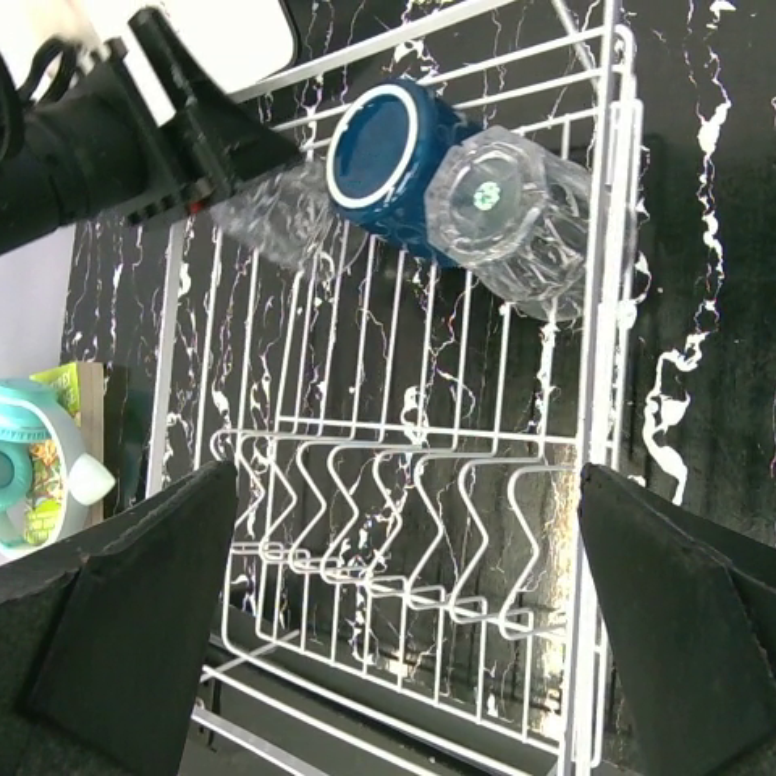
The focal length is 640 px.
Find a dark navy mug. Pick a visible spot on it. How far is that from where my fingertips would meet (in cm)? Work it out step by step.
Where the fingertips would meet: at (403, 477), depth ≈ 14.9 cm
Dark navy mug: at (395, 136), depth ≈ 34.2 cm
Forward = object depth - fingertip depth = 34.2 - 14.9 = 19.3 cm
Right of the fingertips ≈ -0.7 cm
Down from the fingertips ≈ -15.9 cm
Total distance = √(forward² + right² + down²) = √(19.3² + (-0.7)² + (-15.9)²) = 25.0 cm
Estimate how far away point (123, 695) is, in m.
0.09
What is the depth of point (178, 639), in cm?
11.2
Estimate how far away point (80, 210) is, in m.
0.32
